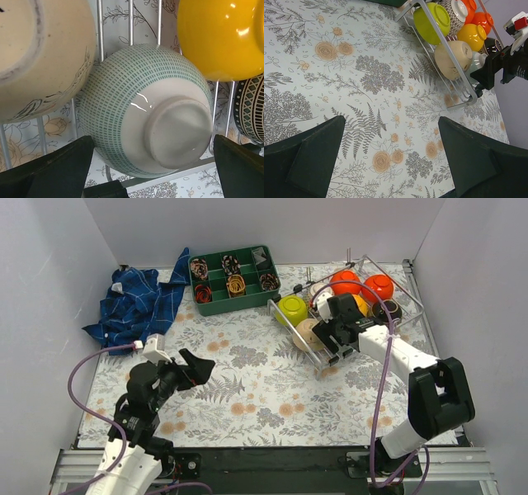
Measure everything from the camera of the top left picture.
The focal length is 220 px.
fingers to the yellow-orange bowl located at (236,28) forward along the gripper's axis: 62 mm
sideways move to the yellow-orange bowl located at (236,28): 59 mm to the right
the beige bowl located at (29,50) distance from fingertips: 93 mm
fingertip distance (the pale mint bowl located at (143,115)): 25 mm
